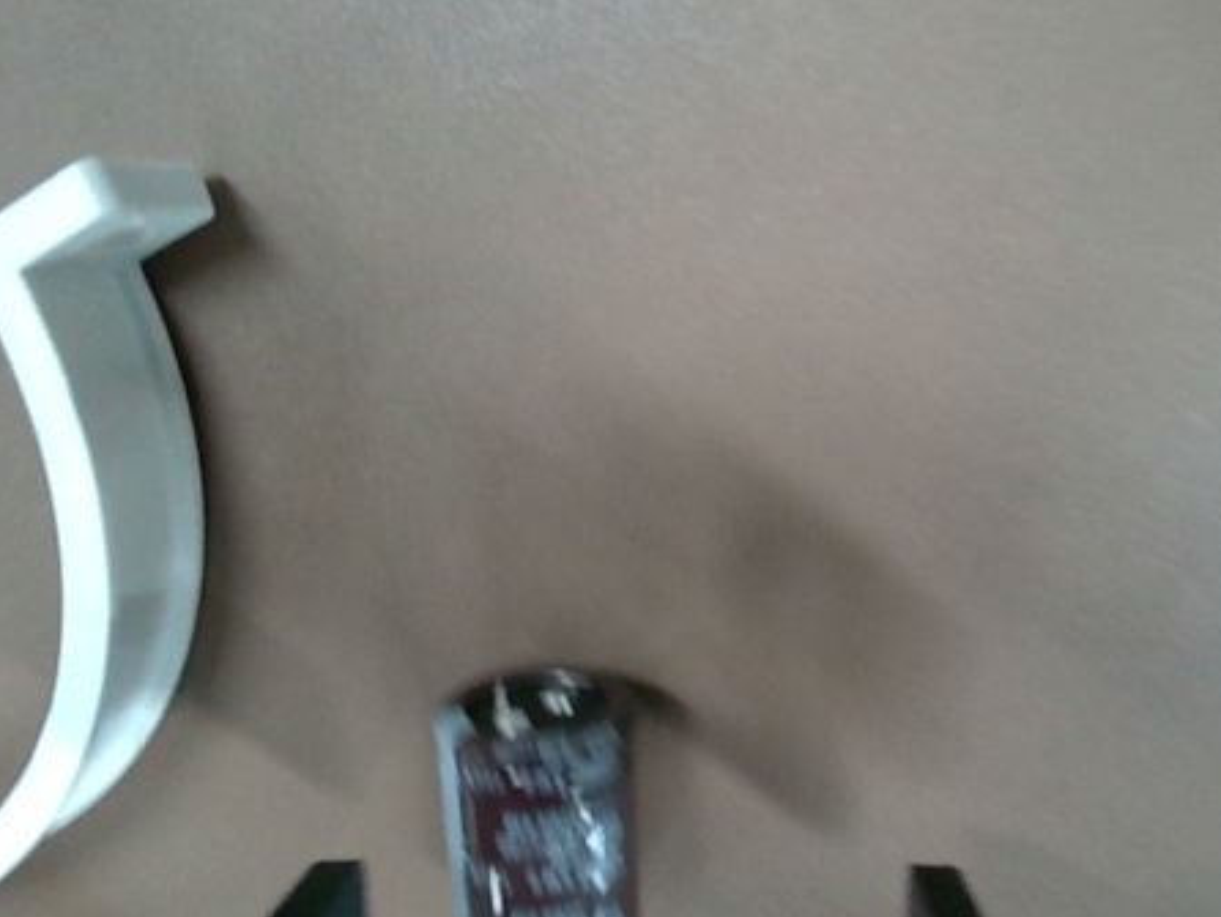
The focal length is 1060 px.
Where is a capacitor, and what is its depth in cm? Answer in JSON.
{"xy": [537, 740], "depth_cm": 15.2}
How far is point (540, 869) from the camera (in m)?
0.153
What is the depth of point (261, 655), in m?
0.180
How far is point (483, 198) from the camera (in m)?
0.153
